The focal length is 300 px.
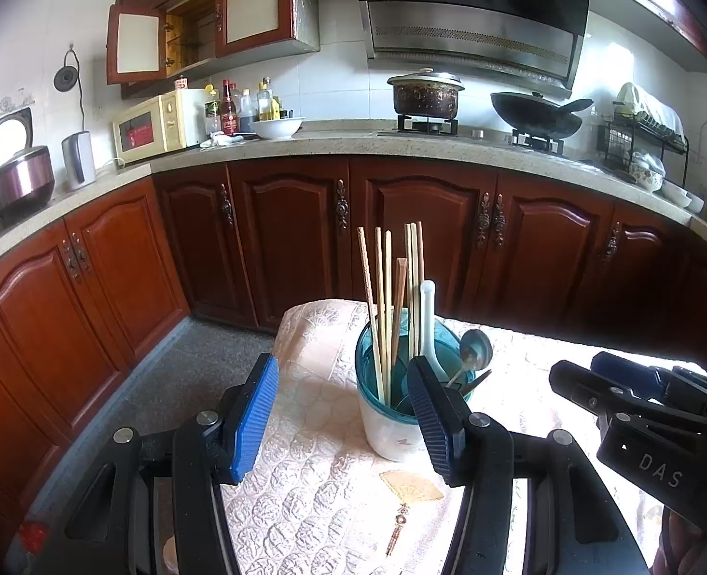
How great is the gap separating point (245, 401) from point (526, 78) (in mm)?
1433

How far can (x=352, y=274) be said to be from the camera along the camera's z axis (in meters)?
0.94

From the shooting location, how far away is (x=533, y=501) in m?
0.06

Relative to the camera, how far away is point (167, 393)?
0.95 meters

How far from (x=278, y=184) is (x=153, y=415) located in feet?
3.11

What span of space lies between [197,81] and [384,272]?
1.68 metres

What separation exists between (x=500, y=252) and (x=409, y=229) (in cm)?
60.7

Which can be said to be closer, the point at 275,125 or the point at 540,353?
the point at 540,353

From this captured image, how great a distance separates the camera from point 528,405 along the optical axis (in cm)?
34.3

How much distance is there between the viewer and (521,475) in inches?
2.54

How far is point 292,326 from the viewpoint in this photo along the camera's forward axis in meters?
0.48

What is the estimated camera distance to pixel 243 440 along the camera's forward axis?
76mm

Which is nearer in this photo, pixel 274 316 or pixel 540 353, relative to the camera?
pixel 540 353

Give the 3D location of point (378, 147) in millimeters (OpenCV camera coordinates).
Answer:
(66, -355, 697)

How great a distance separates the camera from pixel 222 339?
122.4cm

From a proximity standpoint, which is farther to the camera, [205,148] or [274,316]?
[274,316]

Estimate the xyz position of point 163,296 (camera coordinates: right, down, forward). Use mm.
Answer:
(-811, 34, 1091)
